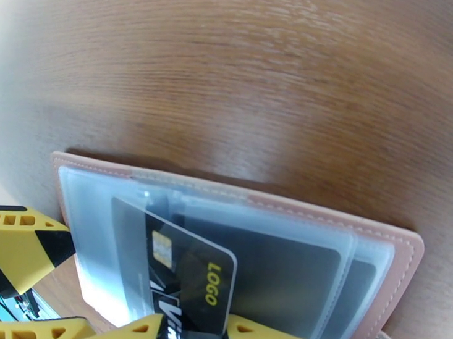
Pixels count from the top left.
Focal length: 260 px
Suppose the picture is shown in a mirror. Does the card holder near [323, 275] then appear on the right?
no
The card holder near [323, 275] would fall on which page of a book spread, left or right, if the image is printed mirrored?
left
